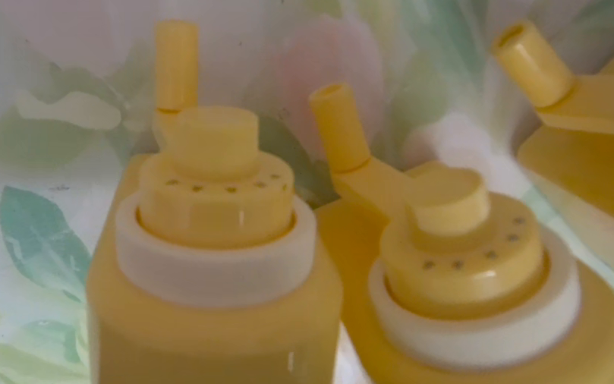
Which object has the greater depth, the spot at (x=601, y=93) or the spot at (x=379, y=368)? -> the spot at (x=601, y=93)
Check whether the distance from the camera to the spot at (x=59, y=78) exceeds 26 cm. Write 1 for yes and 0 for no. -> 0
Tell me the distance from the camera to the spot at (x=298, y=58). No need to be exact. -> roughly 15 cm
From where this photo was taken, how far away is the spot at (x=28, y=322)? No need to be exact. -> roughly 16 cm
